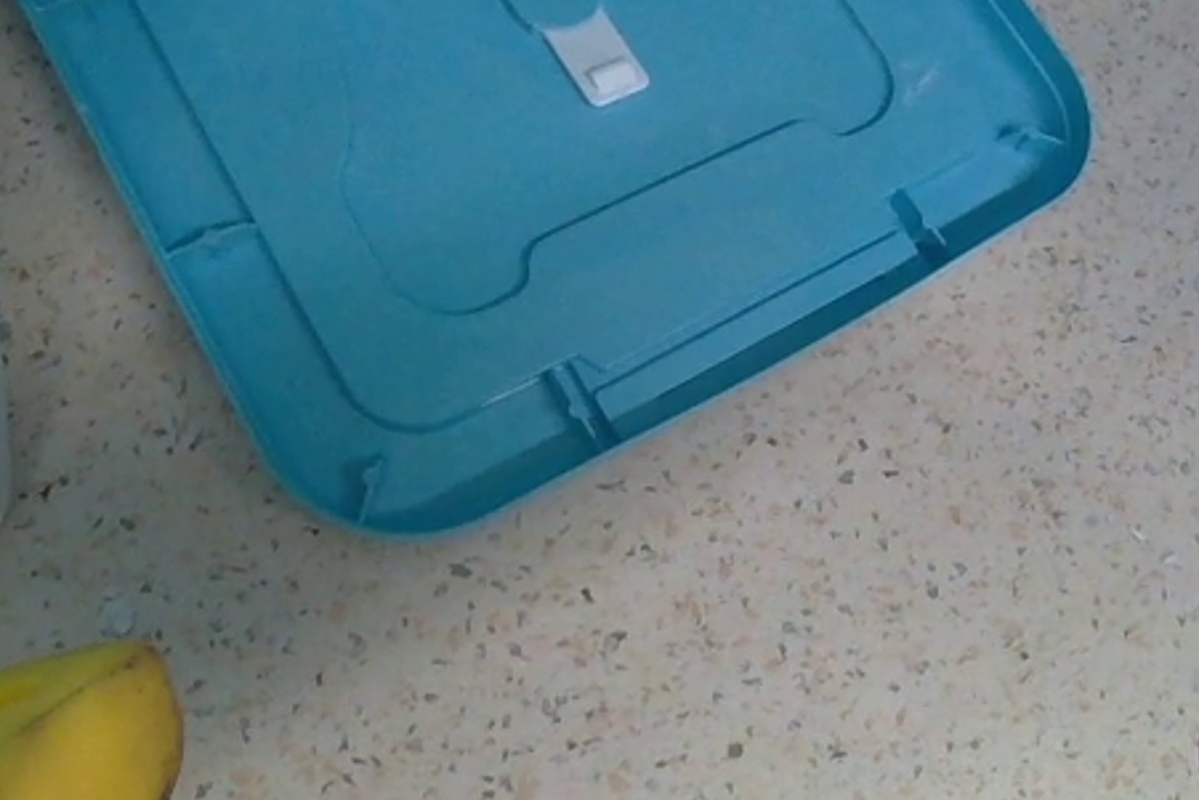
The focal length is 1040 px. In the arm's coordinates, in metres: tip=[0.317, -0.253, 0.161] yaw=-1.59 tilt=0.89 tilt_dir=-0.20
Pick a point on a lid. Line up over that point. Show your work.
Lid: pixel (533, 54)
Where the gripper would land: (539, 737)
Error right in the image ≈ -0.013 m
Error up in the image ≈ 0.172 m
Image right, in the arm's axes = (cos(yaw), sin(yaw)) = (cos(-1.59), sin(-1.59)) = (-0.019, -1.000)
Image up, in the arm's axes = (-sin(yaw), cos(yaw)) = (1.000, -0.019)
Move = error right × image right + error up × image up = -0.013 × (-0.019, -1.000) + 0.172 × (1.000, -0.019) = (0.172, 0.010) m
New position = tip + move = (0.317, -0.253) + (0.172, 0.010) = (0.489, -0.243) m
Length of the move = √(0.172² + 0.010²) = 0.172 m
Already lined up (within 0.02 m)? 0.172 ≥ 0.02, so no
